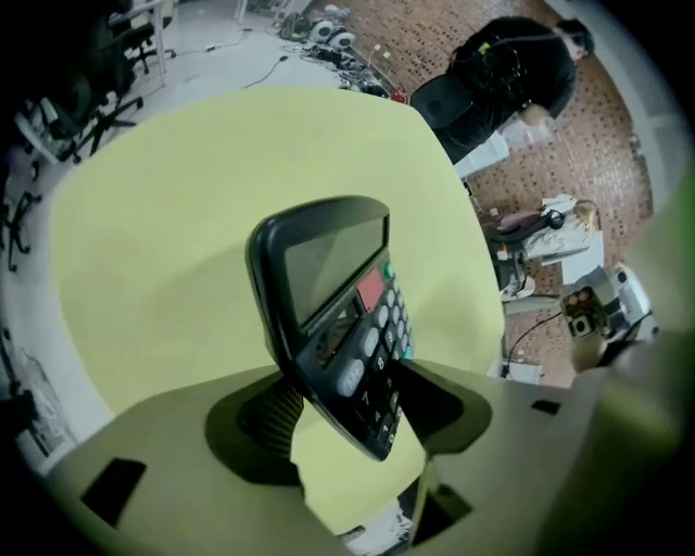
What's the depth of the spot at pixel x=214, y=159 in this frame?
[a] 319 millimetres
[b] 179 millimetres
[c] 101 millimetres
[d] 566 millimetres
[c] 101 millimetres
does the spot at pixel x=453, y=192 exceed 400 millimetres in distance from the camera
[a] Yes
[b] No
[b] No
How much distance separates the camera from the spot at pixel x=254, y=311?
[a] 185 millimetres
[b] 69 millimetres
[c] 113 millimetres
[c] 113 millimetres
